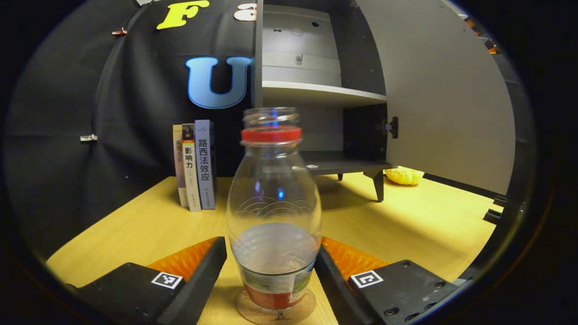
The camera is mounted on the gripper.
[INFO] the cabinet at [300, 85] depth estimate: 0.338 m.
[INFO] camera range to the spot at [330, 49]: 0.608 m.
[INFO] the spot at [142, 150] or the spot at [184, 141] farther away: The spot at [142, 150].
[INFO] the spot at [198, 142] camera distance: 0.376 m.
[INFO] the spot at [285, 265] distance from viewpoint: 0.096 m.
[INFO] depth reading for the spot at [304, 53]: 0.584 m.
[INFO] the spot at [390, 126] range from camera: 0.402 m.
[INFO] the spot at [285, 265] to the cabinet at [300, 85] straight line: 0.352 m.
